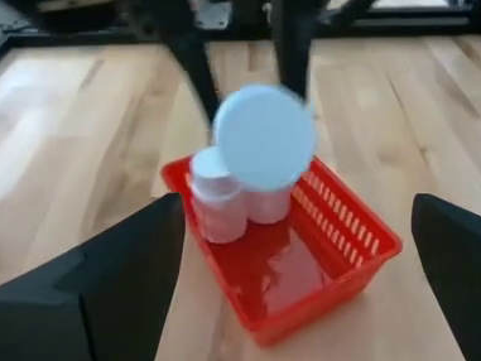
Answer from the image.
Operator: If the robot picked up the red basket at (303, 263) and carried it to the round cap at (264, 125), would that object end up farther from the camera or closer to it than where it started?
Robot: closer
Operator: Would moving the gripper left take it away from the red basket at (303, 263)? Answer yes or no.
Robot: yes
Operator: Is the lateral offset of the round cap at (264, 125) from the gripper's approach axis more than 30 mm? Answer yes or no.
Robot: no
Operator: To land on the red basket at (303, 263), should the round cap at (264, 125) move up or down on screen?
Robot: down
